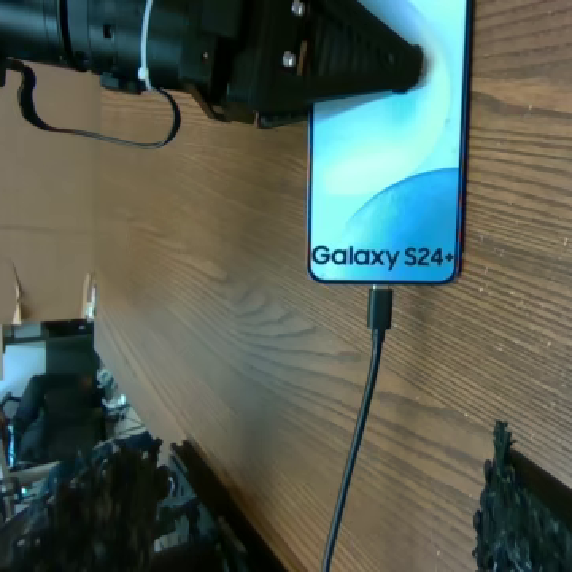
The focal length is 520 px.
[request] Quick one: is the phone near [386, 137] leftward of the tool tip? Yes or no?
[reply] No.
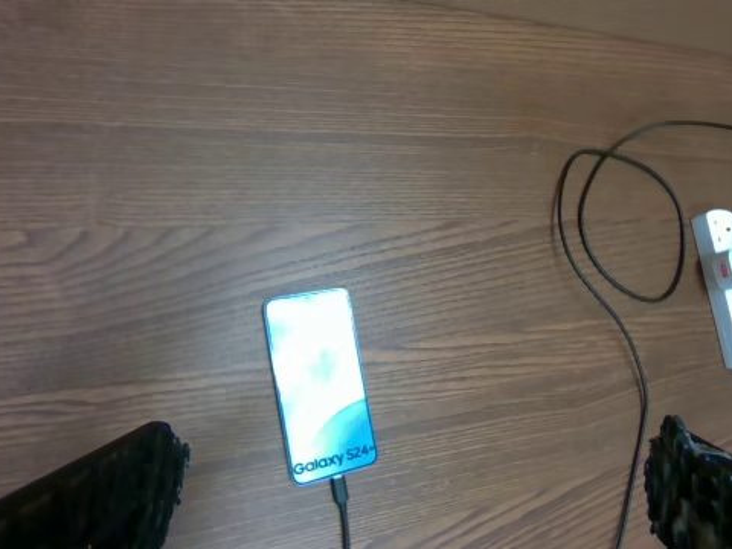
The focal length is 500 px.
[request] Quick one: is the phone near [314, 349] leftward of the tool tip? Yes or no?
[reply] Yes.
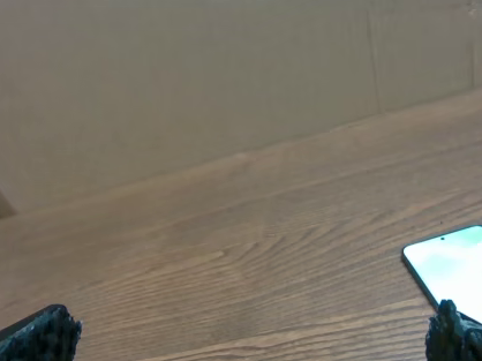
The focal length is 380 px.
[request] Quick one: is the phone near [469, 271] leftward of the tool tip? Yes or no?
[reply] No.
